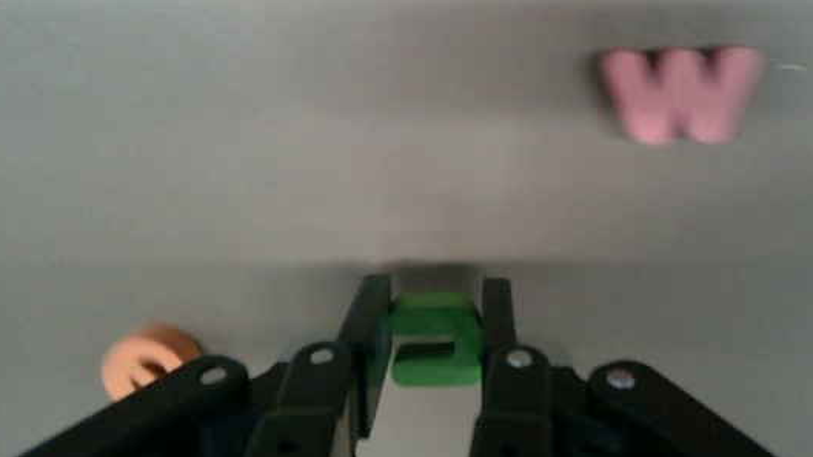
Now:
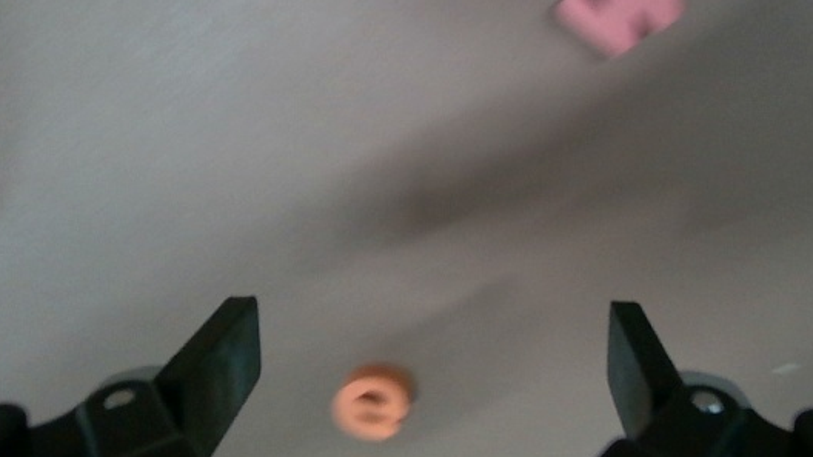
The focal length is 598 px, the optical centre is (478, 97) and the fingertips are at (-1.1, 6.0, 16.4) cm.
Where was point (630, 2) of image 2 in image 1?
[682, 96]
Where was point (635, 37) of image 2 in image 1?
[667, 135]
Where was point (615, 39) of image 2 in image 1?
[646, 125]
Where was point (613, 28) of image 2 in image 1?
[650, 113]
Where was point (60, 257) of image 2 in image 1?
out of view
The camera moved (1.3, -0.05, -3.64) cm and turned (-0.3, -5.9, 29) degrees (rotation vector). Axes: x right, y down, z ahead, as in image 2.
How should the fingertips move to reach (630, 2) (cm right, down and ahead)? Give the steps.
In image 1: (682, 96)
Lens distortion: small
With the camera's turn undone = (682, 96) rotated by (0.3, 5.9, -29) degrees = (723, -26)
Parallax in x = 723 − 630 = 93 px
Pixels from centre = 723 − 478 = 245 px
Depth = (focal length × move right − pixels from centre × move ahead) ÷ parallax = (598 × 1.3 − 245 × (-3.64)) ÷ 93 = (777.4 − (-891.8)) ÷ 93 = 1669.2 ÷ 93 = 17.9 cm
Right of the camera = (x − centre x) × depth ÷ focal length = (630 − 478) × 17.9 ÷ 598 = 4.5 cm
Down from the camera = (y − centre y) × depth ÷ focal length = (2 − 97) × 17.9 ÷ 598 = -2.8 cm
Offset = (right, down, depth) − fingertips = (4.5, -2.8, 17.9) − (-1.1, 6.0, 16.4) = (5.6, -8.8, 1.5) cm
Would closing now pinch that exact spot? no
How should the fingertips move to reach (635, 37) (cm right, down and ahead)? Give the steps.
In image 1: (667, 135)
Lens distortion: small
With the camera's turn undone = (667, 135) rotated by (0.3, 5.9, -29) degrees = (728, 18)
Parallax in x = 728 − 635 = 93 px
Pixels from centre = 728 − 478 = 250 px
Depth = (focal length × move right − pixels from centre × move ahead) ÷ parallax = (598 × 1.3 − 250 × (-3.64)) ÷ 93 = (777.4 − (-910)) ÷ 93 = 1687.4 ÷ 93 = 18.1 cm
Right of the camera = (x − centre x) × depth ÷ focal length = (635 − 478) × 18.1 ÷ 598 = 4.8 cm
Down from the camera = (y − centre y) × depth ÷ focal length = (37 − 97) × 18.1 ÷ 598 = -1.8 cm
Offset = (right, down, depth) − fingertips = (4.8, -1.8, 18.1) − (-1.1, 6.0, 16.4) = (5.9, -7.8, 1.7) cm
Would closing now pinch that exact spot? no
